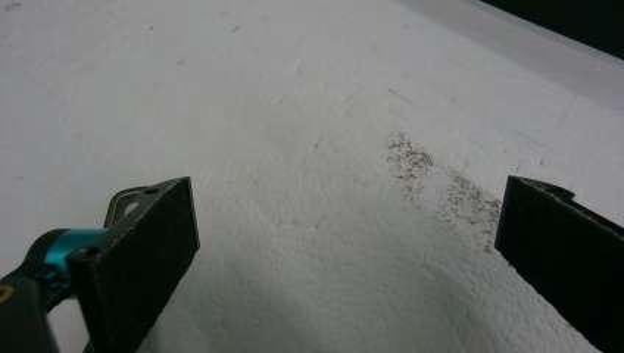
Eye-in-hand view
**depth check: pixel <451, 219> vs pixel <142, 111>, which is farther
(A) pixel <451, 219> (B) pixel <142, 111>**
B

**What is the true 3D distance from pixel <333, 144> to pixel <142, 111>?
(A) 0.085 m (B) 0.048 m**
A

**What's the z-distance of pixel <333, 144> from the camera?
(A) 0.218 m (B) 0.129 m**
B

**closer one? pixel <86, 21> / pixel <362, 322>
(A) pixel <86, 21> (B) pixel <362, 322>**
B

